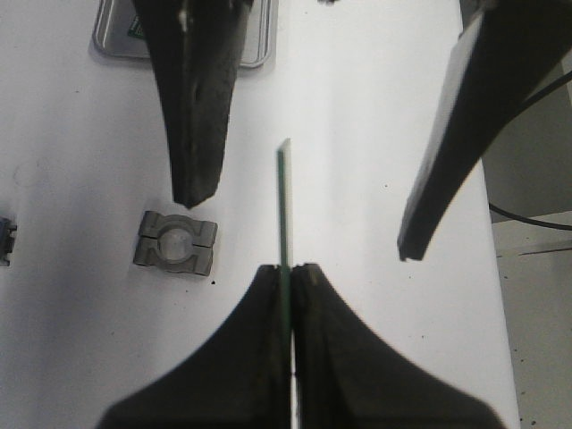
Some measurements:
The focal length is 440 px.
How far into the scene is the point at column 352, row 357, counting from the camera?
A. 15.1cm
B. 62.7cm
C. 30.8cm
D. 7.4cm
D. 7.4cm
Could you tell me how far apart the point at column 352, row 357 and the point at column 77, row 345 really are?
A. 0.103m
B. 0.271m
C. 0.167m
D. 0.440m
B. 0.271m
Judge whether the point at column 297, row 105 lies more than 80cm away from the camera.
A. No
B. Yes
A. No
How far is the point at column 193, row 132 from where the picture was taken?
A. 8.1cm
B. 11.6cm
B. 11.6cm
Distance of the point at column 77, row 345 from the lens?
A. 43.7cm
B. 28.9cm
B. 28.9cm
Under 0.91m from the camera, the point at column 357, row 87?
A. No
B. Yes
B. Yes
